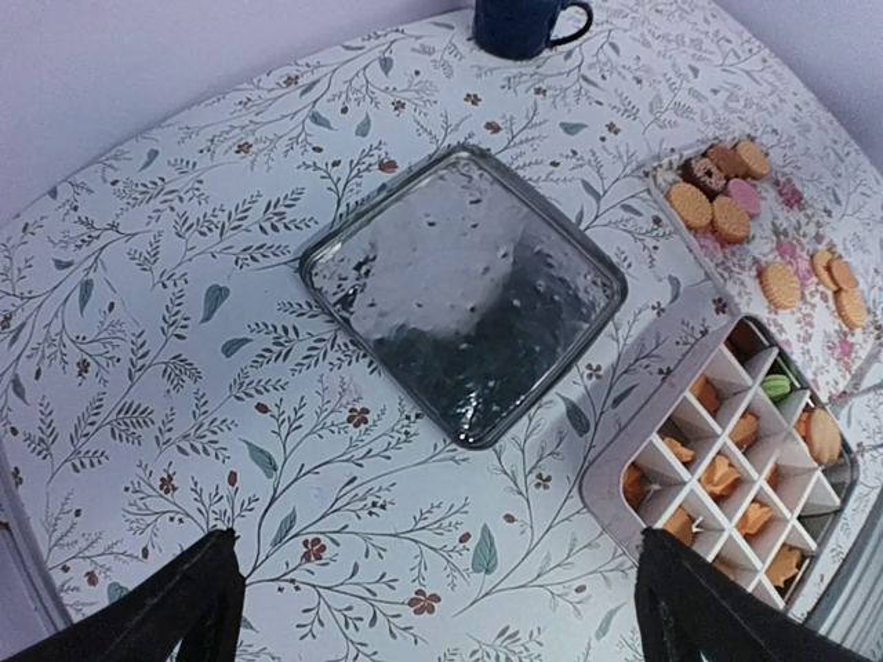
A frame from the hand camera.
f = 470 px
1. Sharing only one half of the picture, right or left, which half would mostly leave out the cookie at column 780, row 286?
Left
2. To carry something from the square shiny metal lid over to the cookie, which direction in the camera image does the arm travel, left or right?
Right
